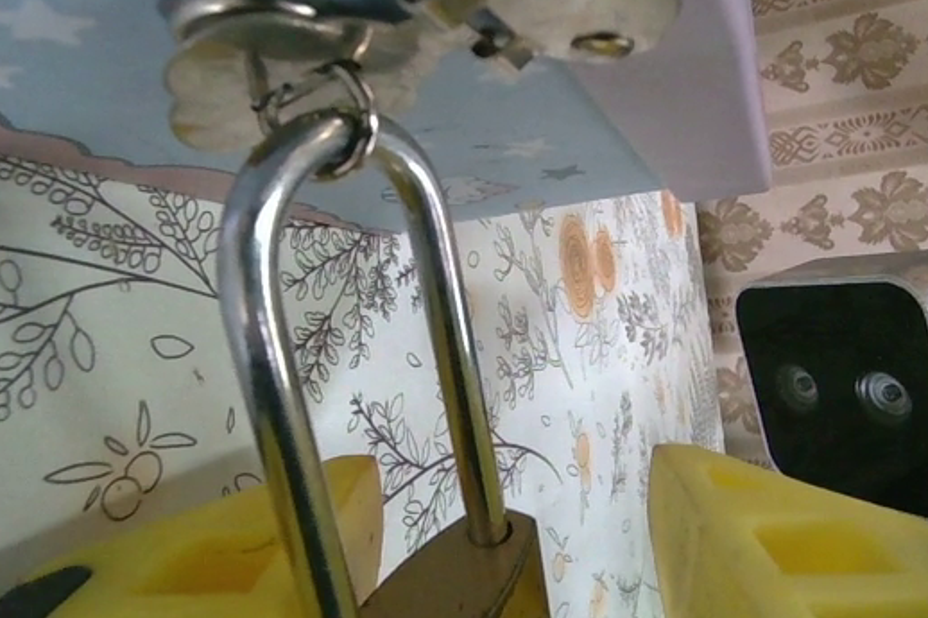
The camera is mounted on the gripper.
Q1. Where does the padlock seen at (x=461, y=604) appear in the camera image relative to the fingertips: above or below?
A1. below

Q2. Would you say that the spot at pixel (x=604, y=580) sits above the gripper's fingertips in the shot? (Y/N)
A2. N

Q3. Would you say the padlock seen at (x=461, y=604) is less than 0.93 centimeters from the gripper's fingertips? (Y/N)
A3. N

